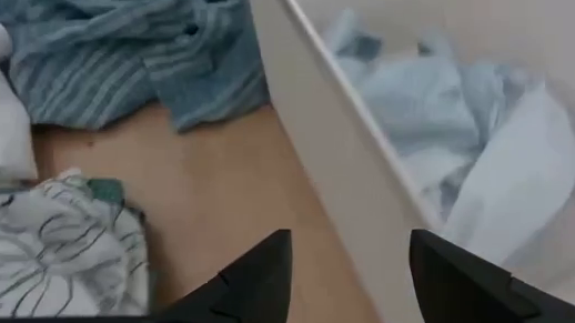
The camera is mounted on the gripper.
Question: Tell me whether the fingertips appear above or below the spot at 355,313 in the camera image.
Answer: Above.

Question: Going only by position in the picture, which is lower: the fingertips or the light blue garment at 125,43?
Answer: The fingertips.

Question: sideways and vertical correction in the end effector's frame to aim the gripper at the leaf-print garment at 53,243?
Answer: Left: 19.4 cm / down: 7.1 cm.

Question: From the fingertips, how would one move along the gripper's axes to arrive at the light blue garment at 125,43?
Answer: Left: 23.2 cm / up: 6.1 cm / forward: 34.4 cm.

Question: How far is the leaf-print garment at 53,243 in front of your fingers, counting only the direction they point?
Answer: 12.0 cm.

